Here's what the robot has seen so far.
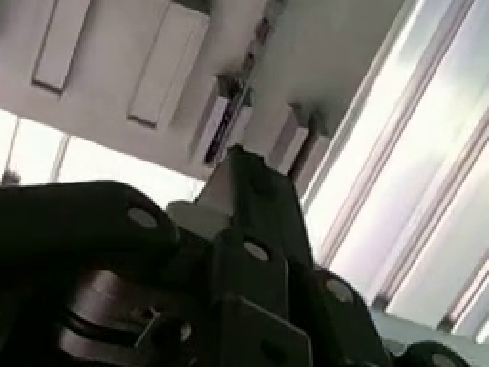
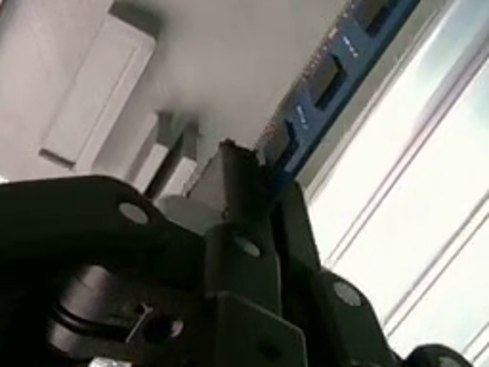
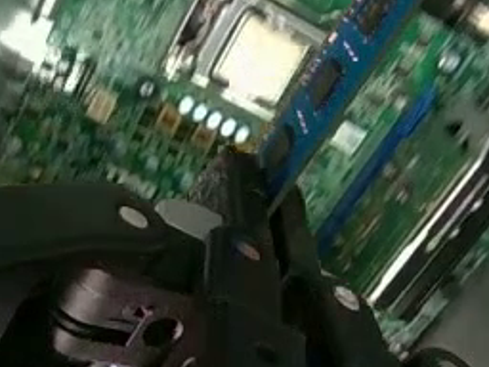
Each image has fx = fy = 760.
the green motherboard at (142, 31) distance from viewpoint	338 millimeters.
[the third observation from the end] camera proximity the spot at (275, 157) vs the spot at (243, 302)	The spot at (243, 302).
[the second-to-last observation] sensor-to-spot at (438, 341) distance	314 millimeters.
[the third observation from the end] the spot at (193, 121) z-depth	340 millimeters.
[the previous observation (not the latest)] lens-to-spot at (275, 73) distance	254 millimeters.
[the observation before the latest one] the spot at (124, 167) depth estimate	265 millimeters.
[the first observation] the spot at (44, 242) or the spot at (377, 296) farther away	The spot at (377, 296).
